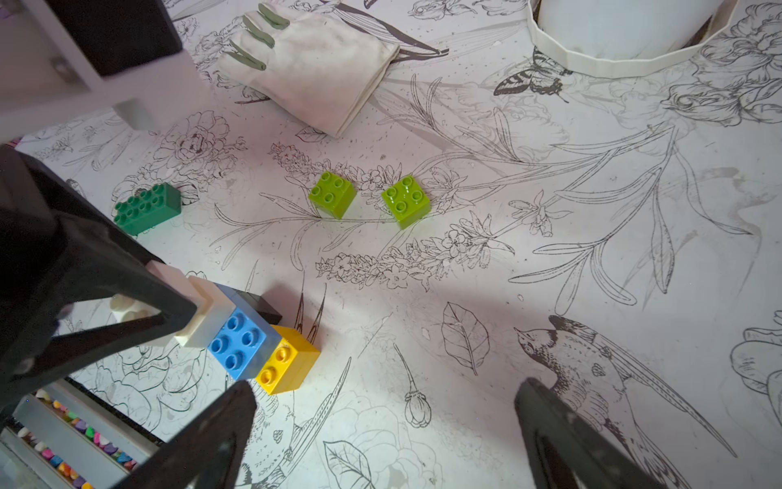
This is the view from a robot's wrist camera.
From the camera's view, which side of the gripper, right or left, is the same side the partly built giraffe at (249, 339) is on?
Left
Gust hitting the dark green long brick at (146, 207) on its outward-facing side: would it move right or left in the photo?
Right
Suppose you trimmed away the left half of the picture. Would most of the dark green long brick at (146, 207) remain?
No
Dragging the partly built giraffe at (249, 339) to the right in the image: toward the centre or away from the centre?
Toward the centre
